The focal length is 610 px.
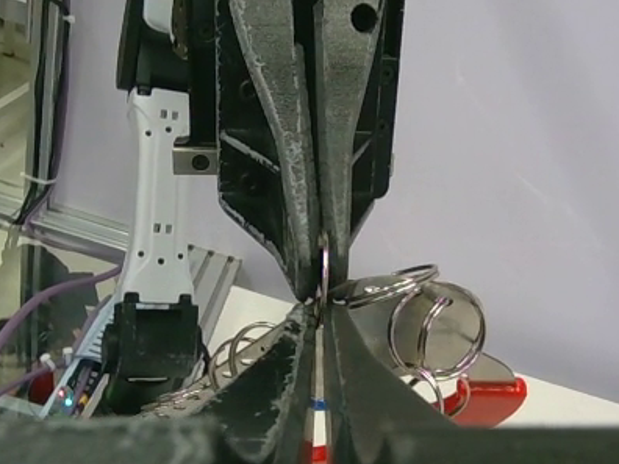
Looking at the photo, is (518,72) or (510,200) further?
(510,200)

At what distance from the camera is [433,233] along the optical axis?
2.703 ft

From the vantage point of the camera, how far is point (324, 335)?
12.4 centimetres

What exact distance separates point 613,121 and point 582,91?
5.6cm

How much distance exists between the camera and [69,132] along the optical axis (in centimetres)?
80.7

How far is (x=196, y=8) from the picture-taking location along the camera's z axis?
19.1 centimetres

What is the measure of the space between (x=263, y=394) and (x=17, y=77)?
295.0cm

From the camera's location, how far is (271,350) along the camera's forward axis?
0.11 metres

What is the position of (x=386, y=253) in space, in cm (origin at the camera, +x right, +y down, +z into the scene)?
(10.9, 3.1, 84.8)

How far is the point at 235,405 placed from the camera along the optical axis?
0.278 feet

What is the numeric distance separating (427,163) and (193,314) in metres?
0.38

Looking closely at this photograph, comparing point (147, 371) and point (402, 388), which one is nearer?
point (402, 388)

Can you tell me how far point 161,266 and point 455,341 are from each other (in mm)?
428

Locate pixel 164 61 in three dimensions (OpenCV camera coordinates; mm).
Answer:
(-128, -151, 546)

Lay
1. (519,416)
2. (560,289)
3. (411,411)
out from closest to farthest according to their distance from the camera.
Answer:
1. (411,411)
2. (519,416)
3. (560,289)

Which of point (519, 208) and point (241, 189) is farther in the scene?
point (519, 208)

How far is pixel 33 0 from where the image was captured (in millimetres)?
705

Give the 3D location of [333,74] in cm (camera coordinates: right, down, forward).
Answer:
(0.7, -4.2, 16.3)

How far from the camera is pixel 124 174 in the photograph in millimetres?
828

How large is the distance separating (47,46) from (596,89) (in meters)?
0.65

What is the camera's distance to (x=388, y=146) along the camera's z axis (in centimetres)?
21.0

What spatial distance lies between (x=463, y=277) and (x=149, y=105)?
1.659 ft

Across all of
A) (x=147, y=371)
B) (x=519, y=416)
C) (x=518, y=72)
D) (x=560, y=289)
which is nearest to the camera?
(x=147, y=371)
